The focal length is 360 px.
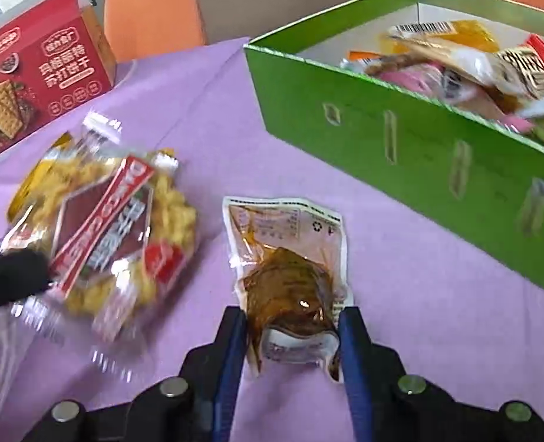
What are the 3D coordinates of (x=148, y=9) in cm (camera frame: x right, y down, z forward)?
(-32.1, -53.8, 77.4)

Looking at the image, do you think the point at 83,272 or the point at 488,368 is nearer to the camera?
the point at 488,368

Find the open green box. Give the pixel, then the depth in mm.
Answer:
(482,185), 128 mm

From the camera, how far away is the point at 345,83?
157 millimetres

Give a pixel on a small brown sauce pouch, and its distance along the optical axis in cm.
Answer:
[288, 279], 12.7 cm

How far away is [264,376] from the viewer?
0.139 meters

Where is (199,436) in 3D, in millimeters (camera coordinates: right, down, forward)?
(-16, 45, 66)

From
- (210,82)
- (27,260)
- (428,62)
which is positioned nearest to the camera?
(27,260)

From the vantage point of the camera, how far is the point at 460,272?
5.81 inches

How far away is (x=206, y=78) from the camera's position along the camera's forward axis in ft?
1.129

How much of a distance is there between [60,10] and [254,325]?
437 mm

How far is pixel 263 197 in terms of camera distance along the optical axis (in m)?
0.209

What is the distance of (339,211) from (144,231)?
0.327 ft

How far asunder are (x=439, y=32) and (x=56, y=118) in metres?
0.437

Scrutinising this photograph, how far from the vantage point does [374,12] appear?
260 mm

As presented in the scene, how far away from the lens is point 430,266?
15.5cm

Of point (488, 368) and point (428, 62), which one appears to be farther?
point (428, 62)

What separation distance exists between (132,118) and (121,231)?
20.8cm

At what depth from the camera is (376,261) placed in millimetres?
163
